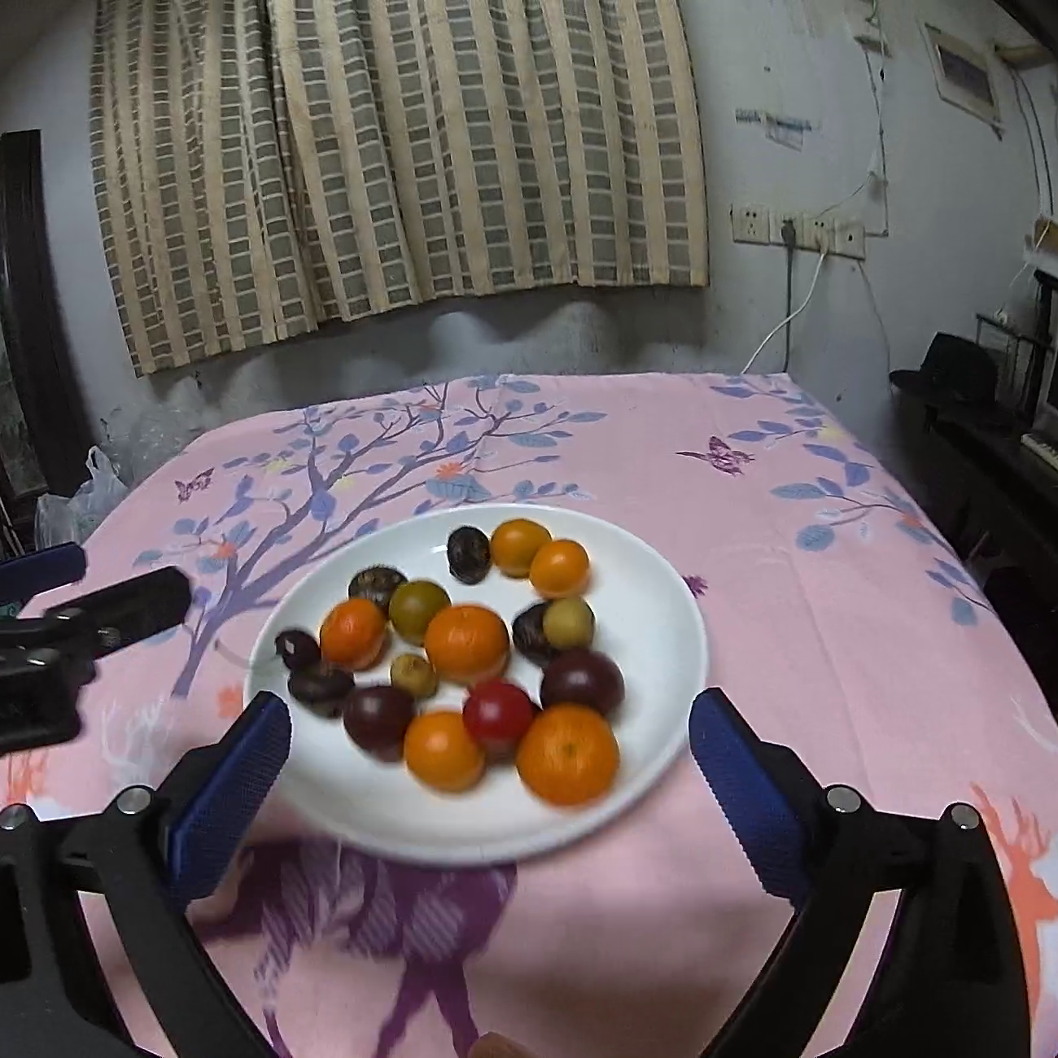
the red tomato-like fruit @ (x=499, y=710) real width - 29 mm
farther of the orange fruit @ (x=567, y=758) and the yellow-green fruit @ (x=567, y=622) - The yellow-green fruit
